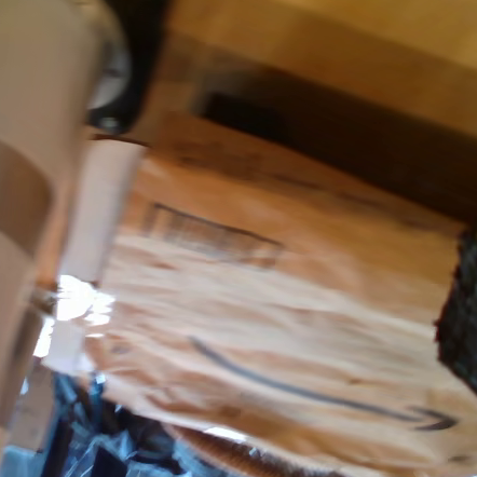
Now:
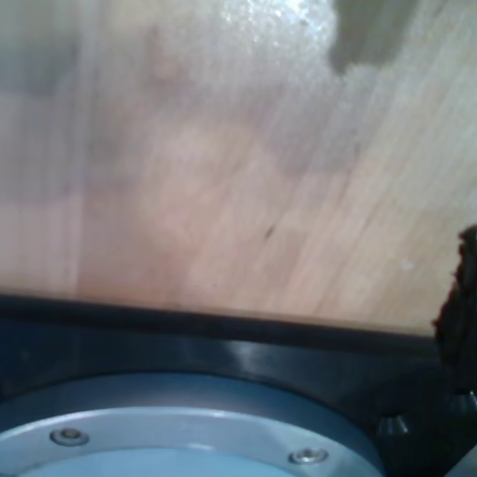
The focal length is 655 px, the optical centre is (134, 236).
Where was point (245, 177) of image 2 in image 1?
out of view
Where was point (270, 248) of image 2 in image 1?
out of view
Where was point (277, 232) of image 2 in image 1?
out of view
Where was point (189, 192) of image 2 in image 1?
out of view
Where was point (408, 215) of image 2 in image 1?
out of view
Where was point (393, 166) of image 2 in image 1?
out of view
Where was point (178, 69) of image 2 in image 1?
out of view
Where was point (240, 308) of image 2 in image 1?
out of view
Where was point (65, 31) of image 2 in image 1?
out of view
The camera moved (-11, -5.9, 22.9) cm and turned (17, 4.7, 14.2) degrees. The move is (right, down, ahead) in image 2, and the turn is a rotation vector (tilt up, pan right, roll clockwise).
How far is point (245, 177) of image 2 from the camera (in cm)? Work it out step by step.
In image 1: out of view, so can't triangulate
Depth by eye: about 11.1 cm
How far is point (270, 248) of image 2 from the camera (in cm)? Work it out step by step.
In image 1: out of view, so can't triangulate
Depth by eye: about 12.3 cm
